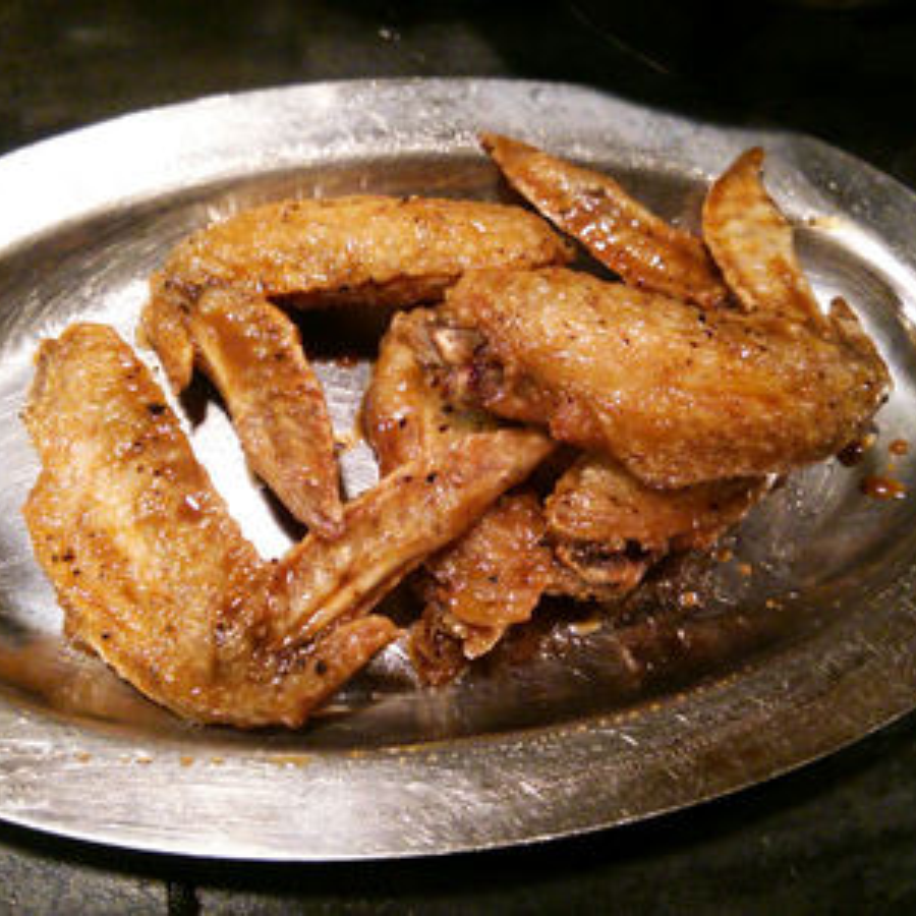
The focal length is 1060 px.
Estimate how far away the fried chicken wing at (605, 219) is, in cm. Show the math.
Endpoints: (480, 137), (727, 304)
True span ≈ 7.8 cm
Span in pixels = sqrt((727 - 480)^2 + (304 - 137)^2) = 298 px
Distance from the camera = focal length * true span / span in pixels = 1060 * 7.8 / 298 = 27.7 cm
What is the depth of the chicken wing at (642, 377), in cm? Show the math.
Endpoints: (447, 351), (879, 406)
True span ≈ 9.0 cm
Span in pixels = sqrt((879 - 447)^2 + (406 - 351)^2) = 435 px
Distance from the camera = focal length * true span / span in pixels = 1060 * 9.0 / 435 = 21.9 cm
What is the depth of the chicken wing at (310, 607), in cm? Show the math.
Endpoints: (36, 350), (532, 472)
True span ≈ 10.2 cm
Span in pixels = sqrt((532 - 36)^2 + (472 - 350)^2) = 511 px
Distance from the camera = focal length * true span / span in pixels = 1060 * 10.2 / 511 = 21.2 cm
